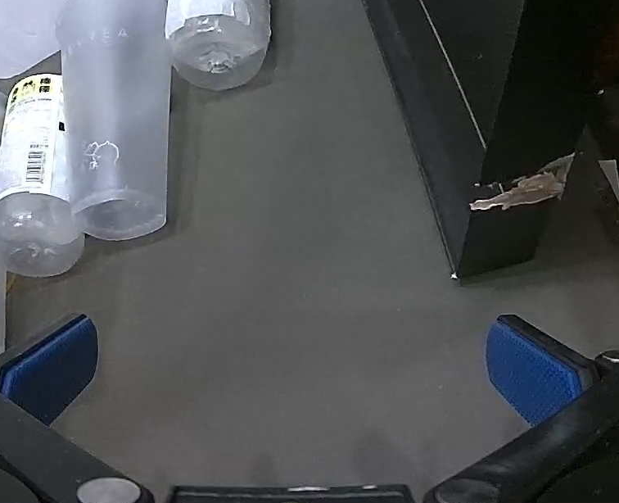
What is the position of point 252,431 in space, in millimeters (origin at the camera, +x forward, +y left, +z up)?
(259, 24, -79)

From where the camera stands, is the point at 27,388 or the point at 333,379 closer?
the point at 27,388

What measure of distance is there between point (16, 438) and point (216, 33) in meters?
0.265

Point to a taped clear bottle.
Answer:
(219, 8)

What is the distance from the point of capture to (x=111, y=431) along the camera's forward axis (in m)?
0.280

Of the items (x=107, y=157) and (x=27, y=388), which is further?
(x=107, y=157)

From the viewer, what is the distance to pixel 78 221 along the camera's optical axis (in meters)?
0.308

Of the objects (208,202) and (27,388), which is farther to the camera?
(208,202)

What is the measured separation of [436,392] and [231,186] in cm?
15.6

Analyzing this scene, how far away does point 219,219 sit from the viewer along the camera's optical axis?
31.7 centimetres

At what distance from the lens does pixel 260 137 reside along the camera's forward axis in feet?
1.091

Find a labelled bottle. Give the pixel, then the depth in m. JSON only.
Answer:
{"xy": [30, 180], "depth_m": 0.293}

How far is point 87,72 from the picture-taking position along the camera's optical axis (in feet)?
1.005

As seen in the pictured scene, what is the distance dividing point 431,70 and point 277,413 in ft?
0.544

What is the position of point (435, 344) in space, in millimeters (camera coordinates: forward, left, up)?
(251, -53, -40)

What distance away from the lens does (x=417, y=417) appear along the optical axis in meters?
0.239

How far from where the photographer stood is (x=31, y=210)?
12.00 inches

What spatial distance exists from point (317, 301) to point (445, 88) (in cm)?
11.1

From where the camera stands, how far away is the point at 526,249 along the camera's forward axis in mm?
243

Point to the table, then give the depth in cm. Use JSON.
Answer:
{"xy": [314, 205], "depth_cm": 30.2}
